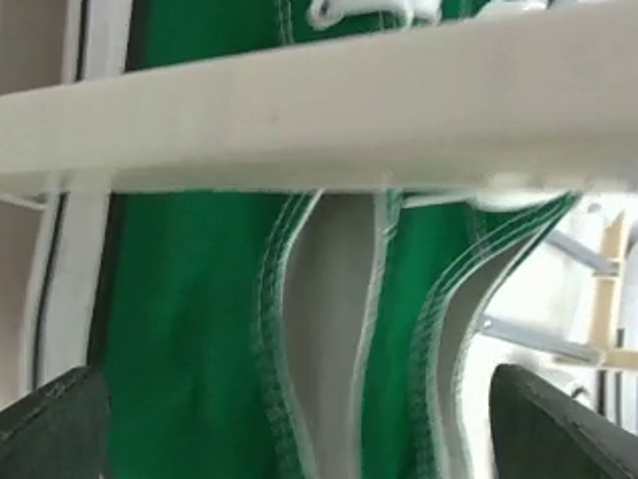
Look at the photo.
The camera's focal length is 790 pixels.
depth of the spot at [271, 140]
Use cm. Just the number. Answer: 9.7
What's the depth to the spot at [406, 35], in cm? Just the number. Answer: 8.6
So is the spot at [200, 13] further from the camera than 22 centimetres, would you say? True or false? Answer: False.
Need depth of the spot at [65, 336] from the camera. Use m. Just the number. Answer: 0.162
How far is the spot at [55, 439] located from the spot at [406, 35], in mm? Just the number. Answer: 78
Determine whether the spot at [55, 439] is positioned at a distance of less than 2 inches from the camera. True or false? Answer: False.
